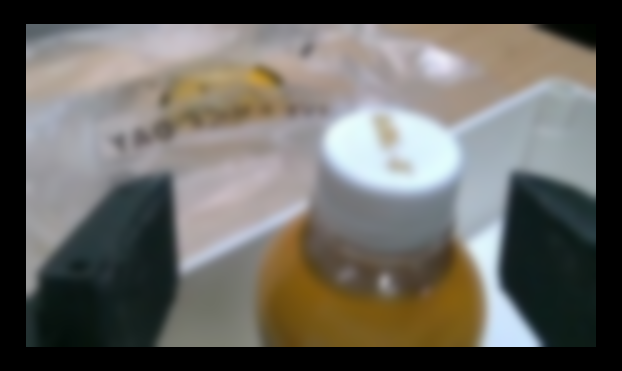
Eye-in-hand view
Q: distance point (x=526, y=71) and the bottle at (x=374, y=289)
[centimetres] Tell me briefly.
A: 43.2 cm or so.
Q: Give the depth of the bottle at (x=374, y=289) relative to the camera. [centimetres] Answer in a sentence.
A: That's 11.5 cm.
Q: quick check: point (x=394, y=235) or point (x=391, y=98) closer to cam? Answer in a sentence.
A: It's point (x=394, y=235).
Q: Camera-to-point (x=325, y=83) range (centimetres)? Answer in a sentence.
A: The camera is 38.6 cm from point (x=325, y=83).
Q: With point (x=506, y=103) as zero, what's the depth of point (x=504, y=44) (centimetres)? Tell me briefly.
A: Close to 23.7 cm.
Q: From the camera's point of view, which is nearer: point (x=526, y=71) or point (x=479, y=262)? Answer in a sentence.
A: Point (x=479, y=262) sits closer.
